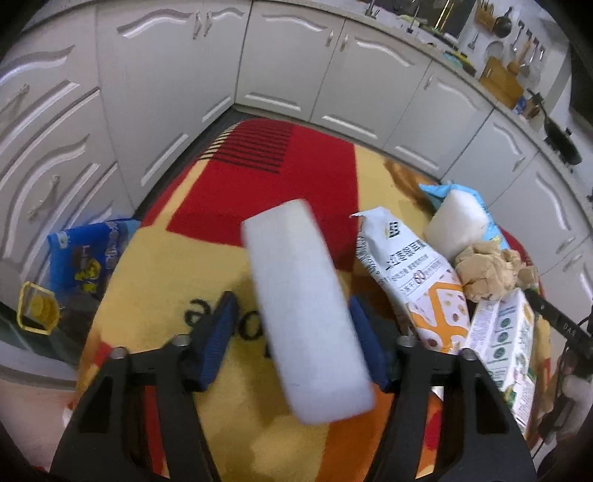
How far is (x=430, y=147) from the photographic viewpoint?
111.4 cm

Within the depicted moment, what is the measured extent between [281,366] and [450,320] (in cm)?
10.2

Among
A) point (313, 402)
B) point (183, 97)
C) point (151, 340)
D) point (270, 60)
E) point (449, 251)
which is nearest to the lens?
point (313, 402)

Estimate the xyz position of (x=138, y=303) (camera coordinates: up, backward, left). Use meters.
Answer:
(-0.035, -0.105, 0.088)

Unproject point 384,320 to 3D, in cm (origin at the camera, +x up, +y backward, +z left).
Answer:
(-3.2, -8.6, -3.8)

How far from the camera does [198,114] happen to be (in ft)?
2.646

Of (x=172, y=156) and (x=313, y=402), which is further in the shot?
(x=172, y=156)

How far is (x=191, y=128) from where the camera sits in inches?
31.76

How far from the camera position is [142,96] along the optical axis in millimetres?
423

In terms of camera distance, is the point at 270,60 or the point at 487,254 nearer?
the point at 487,254

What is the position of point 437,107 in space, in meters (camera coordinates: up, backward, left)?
(0.737, -0.898, -0.783)

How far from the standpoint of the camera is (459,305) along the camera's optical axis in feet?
0.375

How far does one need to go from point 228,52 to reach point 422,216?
1101 mm

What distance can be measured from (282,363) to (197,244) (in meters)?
0.090

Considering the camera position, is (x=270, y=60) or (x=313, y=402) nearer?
(x=313, y=402)

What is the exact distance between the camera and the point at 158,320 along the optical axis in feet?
0.340

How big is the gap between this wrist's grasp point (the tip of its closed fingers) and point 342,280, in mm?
37

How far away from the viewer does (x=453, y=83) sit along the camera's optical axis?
29.49 inches

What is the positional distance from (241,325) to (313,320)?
1.97 inches

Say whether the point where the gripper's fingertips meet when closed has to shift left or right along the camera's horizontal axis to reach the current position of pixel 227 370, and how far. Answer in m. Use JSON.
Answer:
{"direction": "left", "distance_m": 0.034}

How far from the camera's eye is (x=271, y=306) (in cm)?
9.2

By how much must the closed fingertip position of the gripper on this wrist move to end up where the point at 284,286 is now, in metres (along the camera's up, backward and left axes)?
(0.017, 0.036, 0.004)

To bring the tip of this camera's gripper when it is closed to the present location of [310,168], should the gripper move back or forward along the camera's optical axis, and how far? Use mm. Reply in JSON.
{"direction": "forward", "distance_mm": 67}

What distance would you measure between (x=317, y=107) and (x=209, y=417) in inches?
52.52

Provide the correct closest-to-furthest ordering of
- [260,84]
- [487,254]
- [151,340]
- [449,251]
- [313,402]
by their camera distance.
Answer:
[313,402]
[151,340]
[487,254]
[449,251]
[260,84]

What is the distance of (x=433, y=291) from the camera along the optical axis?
129mm
